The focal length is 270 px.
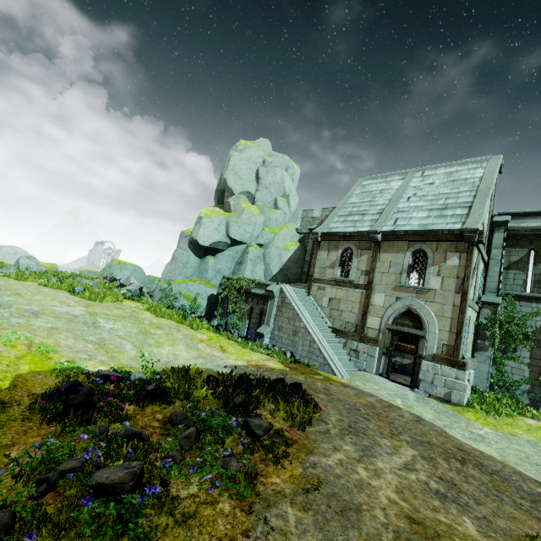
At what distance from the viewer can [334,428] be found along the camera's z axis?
270 inches

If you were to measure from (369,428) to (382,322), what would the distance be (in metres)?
7.52

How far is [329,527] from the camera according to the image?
12.2 feet

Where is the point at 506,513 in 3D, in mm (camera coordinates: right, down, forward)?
(4435, 4562, 5078)

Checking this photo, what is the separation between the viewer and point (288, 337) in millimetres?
14586

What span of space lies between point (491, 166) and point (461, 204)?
3.75 m

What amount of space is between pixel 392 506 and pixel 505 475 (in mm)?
4154

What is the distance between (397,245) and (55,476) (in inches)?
590

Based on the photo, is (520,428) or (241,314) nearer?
(520,428)

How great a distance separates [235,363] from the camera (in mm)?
10922

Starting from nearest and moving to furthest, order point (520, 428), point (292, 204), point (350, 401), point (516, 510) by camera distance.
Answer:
1. point (516, 510)
2. point (350, 401)
3. point (520, 428)
4. point (292, 204)

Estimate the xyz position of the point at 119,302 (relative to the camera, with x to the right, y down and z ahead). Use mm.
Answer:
(-7692, 1616, 13789)

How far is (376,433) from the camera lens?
23.3ft

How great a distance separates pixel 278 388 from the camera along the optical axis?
795 centimetres

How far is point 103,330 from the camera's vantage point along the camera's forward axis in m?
9.85

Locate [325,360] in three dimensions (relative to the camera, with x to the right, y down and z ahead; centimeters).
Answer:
(263, 427, 1283)

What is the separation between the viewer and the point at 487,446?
7.74 meters

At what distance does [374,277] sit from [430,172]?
338 inches

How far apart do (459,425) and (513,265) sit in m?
10.4

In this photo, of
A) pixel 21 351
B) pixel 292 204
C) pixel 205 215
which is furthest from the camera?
pixel 292 204

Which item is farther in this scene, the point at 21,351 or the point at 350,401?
the point at 350,401

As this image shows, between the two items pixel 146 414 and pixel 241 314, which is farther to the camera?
pixel 241 314

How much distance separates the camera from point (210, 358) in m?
11.0
